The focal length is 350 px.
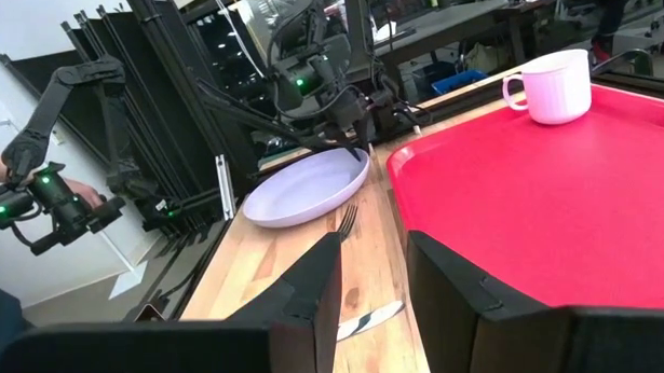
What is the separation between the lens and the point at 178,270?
2.680 meters

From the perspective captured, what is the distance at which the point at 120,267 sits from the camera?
9.831 feet

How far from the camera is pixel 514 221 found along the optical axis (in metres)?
0.383

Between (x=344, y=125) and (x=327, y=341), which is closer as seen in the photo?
(x=327, y=341)

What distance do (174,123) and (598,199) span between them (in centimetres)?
306.9

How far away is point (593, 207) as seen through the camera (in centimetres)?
35.2

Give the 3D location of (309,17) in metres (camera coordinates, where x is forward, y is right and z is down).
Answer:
(0.571, -0.037, -0.277)

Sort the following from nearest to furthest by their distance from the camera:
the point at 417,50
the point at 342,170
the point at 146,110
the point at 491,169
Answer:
the point at 491,169 → the point at 342,170 → the point at 417,50 → the point at 146,110

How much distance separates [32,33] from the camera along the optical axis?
94.98 inches

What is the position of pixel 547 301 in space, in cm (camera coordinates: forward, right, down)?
(28.3, 17.8, 9.5)

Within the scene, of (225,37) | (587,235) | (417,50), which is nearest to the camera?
(587,235)

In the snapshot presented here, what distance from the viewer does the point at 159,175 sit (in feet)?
9.903

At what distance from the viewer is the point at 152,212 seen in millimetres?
890

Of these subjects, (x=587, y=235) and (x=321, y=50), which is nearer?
(x=587, y=235)

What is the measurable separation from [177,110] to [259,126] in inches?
96.63

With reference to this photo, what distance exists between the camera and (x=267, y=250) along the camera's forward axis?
0.556 meters

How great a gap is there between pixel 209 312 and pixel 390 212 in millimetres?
282

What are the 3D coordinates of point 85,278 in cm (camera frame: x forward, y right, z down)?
(300.9, -210.9, 79.1)

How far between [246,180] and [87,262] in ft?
9.464

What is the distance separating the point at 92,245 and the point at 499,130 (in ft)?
10.695

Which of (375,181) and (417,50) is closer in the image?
(375,181)

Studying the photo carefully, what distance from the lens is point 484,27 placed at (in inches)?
42.12

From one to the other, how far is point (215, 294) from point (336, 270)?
46.7 centimetres
